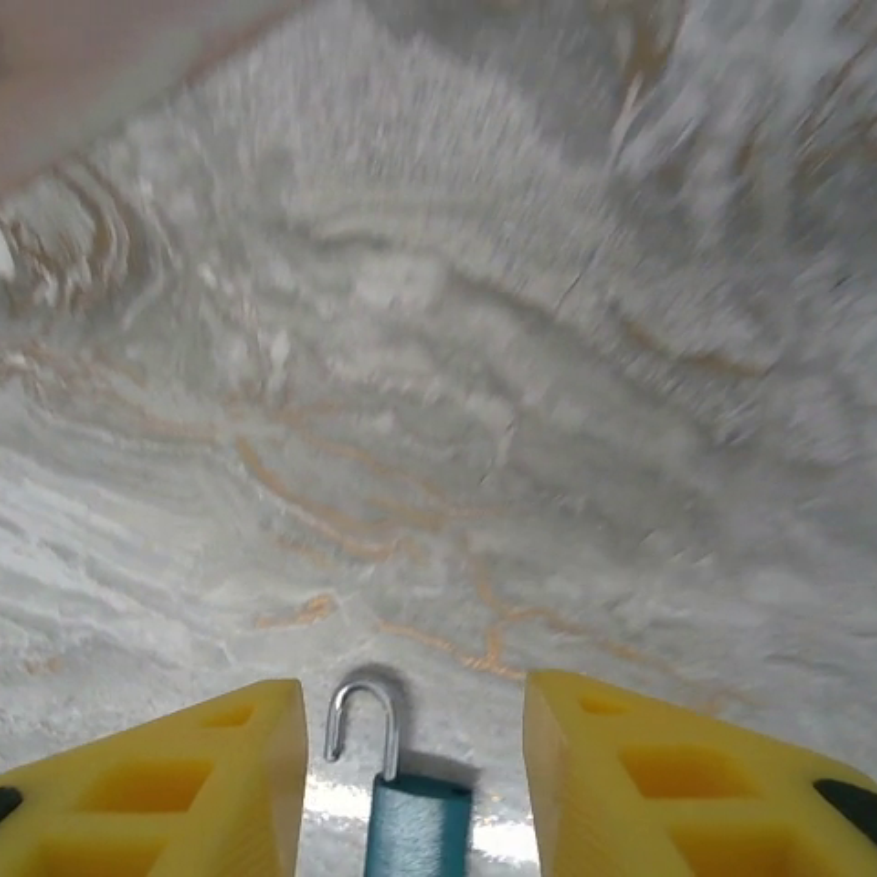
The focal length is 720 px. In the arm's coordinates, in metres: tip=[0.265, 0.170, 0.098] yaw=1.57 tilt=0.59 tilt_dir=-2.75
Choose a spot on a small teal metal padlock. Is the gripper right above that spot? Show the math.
Small teal metal padlock: pixel (422, 813)
Going straight down, the gripper lands at: (498, 613)
Offset right in the image ≈ -0.019 m
Offset up in the image ≈ -0.047 m
Image right, in the arm's axes = (cos(yaw), sin(yaw)) = (cos(1.57), sin(1.57)) = (0.001, 1.000)
Image up, in the arm's axes = (-sin(yaw), cos(yaw)) = (-1.000, 0.001)
Move = offset right * image right + offset up * image up = -0.019 * (0.001, 1.000) + (-0.047) * (-1.000, 0.001) = (0.047, -0.019) m
Target = tip + move = (0.265, 0.170) + (0.047, -0.019) = (0.312, 0.151) m
Length of the move = sqrt(0.047^2 + (-0.019)^2) = 0.051 m
Lined up (within 0.02 m)? 0.051 >= 0.02, so no
